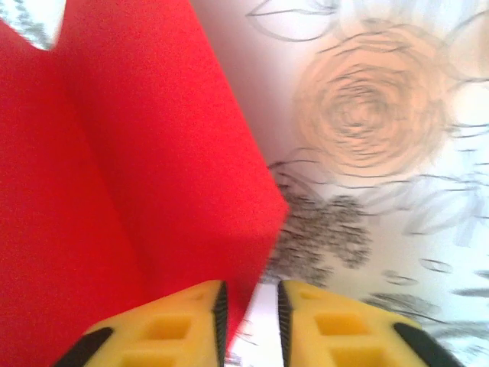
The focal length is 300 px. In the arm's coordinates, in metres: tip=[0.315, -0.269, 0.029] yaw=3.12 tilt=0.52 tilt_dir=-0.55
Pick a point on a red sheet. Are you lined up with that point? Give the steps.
Red sheet: pixel (140, 195)
Where the gripper would land: (260, 284)
Gap right in the image ≈ -0.053 m
Gap up in the image ≈ 0.025 m
Image right, in the arm's axes = (cos(yaw), sin(yaw)) = (cos(3.12), sin(3.12)) = (-1.000, 0.022)
Image up, in the arm's axes = (-sin(yaw), cos(yaw)) = (-0.022, -1.000)
Move = gap right × image right + gap up × image up = -0.053 × (-1.000, 0.022) + 0.025 × (-0.022, -1.000) = (0.052, -0.026) m
Goal = tip + move = (0.315, -0.269) + (0.052, -0.026) = (0.367, -0.295) m
Length of the move = √(0.052² + (-0.026)²) = 0.058 m
Lined up (within 0.02 m)? 0.058 ≥ 0.02, so no
